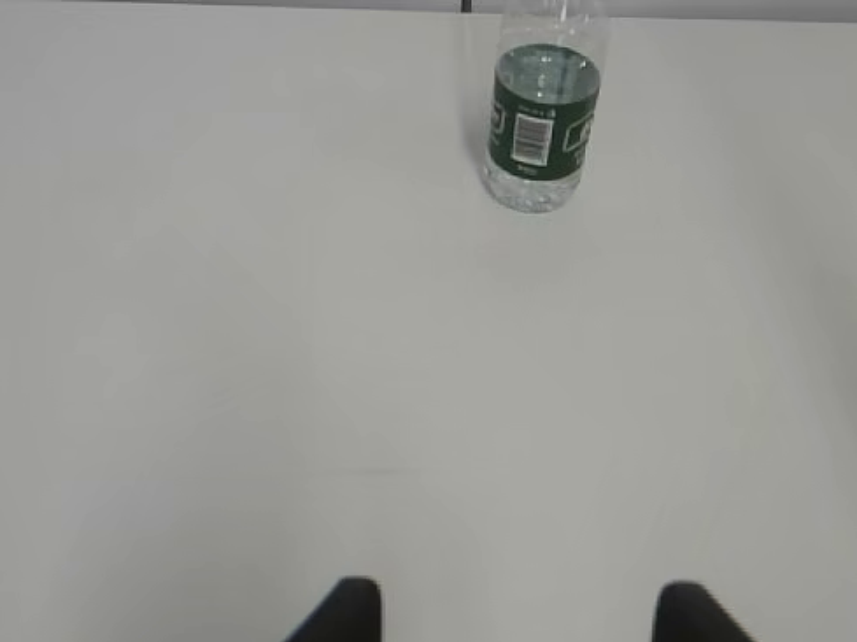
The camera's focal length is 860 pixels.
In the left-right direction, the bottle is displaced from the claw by 0.8 inches right.
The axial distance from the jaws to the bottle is 15.9 inches.
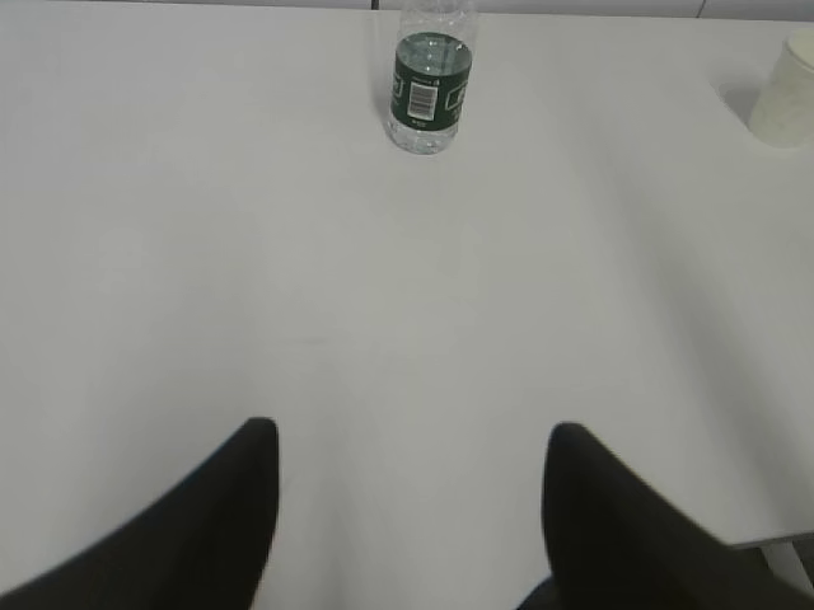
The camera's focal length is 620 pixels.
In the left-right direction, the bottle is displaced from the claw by 0.7 inches right.
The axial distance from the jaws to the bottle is 15.9 inches.
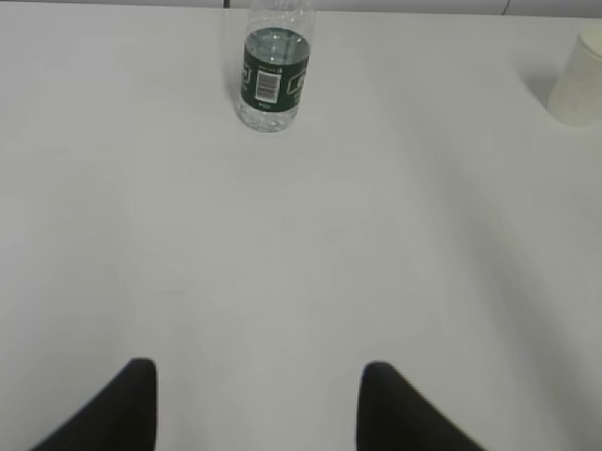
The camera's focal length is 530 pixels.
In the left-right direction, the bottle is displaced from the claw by 0.8 inches right.
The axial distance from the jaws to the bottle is 15.9 inches.
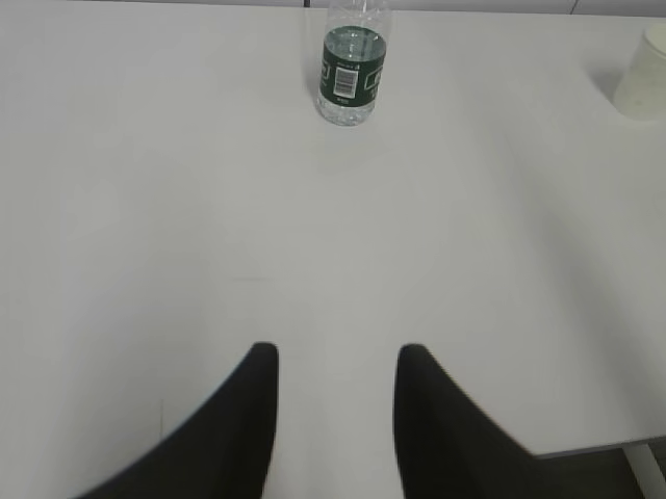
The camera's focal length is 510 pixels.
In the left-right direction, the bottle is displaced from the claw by 0.8 inches right.
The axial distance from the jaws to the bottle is 15.9 inches.
